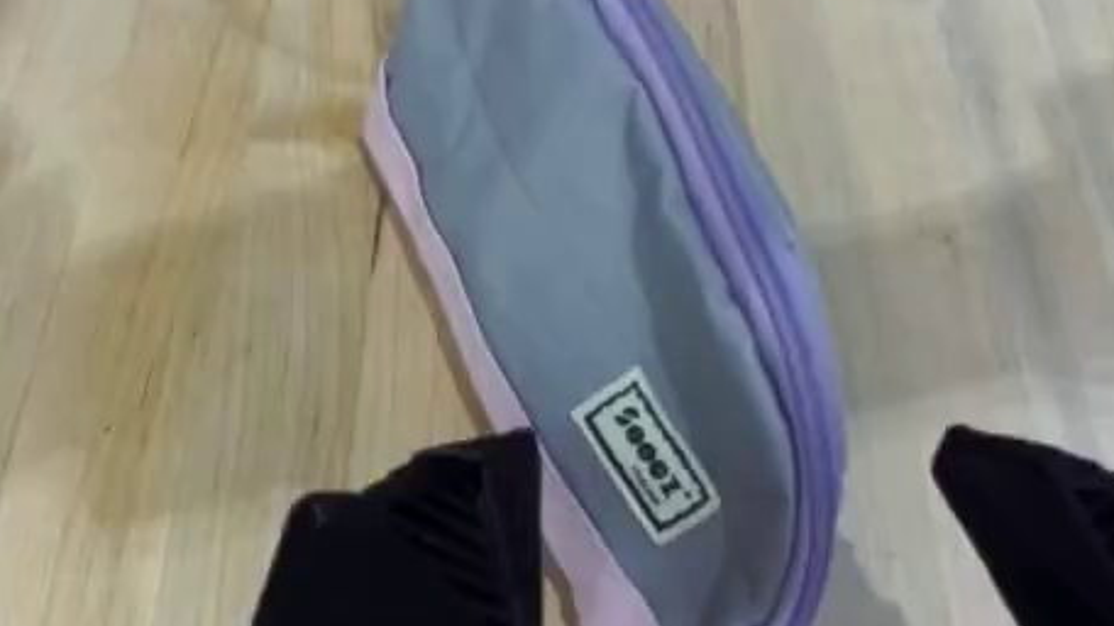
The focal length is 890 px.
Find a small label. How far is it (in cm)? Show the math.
Pixel: (646, 453)
Edge pixels: (604, 389), (692, 527)
Apparent size = sqrt((692 - 604)**2 + (527 - 389)**2) = 164 px
Physical size ~ 3.7 cm
Depth = focal length * physical size / apparent size = 890 * 3.7 / 164 = 20.1 cm
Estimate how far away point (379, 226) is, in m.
0.29
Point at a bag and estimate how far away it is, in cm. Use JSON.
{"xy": [585, 194], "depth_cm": 20.8}
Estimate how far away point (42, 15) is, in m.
0.31
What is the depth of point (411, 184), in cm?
27.2
